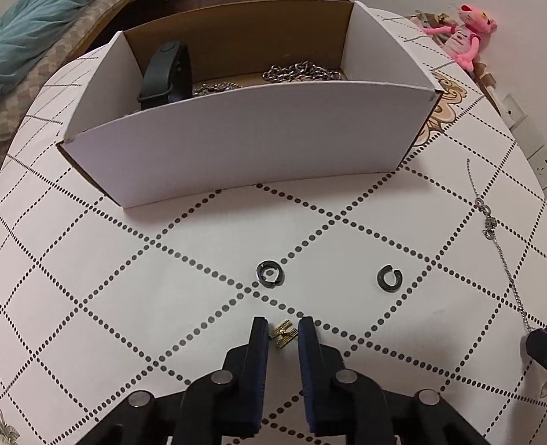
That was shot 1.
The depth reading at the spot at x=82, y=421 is 3.9 inches.
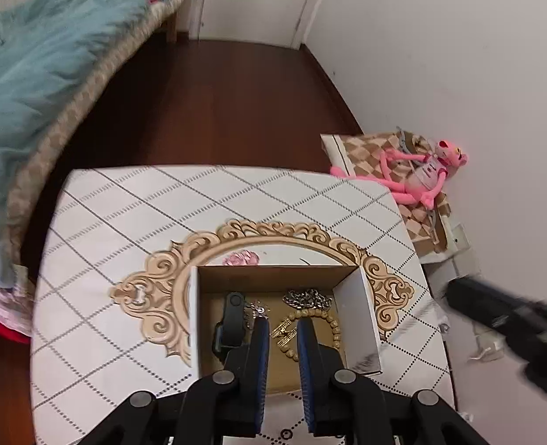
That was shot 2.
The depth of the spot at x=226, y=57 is 65.2 inches.
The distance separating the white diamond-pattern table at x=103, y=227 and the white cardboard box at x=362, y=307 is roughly 13.3 inches.
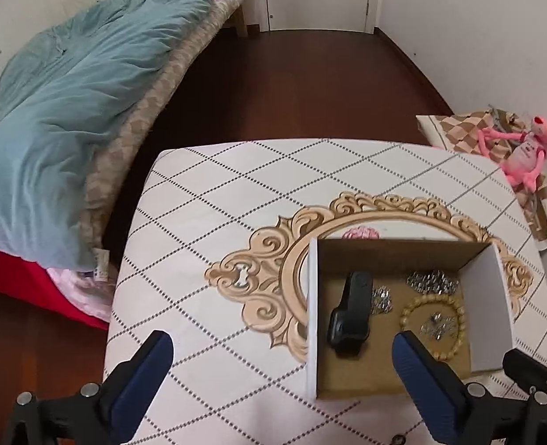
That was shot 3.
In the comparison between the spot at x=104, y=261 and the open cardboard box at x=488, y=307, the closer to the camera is the open cardboard box at x=488, y=307.
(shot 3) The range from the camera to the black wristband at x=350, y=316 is 7.5 inches.
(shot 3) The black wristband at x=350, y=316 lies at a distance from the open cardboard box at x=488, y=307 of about 5.7 inches.
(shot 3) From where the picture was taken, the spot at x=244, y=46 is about 65.9 inches away.
